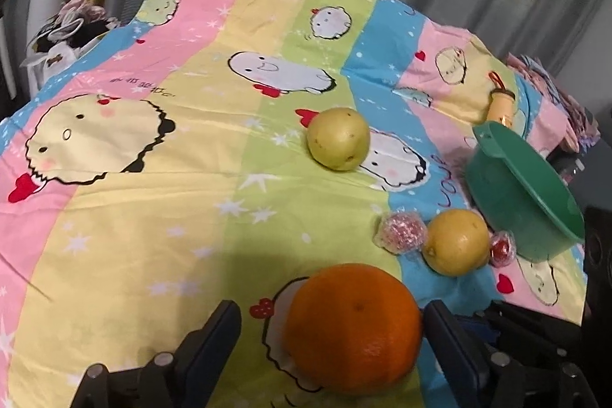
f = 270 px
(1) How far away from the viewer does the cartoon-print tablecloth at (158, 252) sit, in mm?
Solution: 129
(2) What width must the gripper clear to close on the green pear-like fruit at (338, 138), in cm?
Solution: 5.3
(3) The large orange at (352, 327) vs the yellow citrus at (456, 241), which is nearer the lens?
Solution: large orange
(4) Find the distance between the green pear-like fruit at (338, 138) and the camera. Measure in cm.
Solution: 20.6
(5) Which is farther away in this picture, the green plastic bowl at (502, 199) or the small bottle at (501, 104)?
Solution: small bottle
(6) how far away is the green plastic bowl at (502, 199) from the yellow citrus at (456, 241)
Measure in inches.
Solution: 4.8
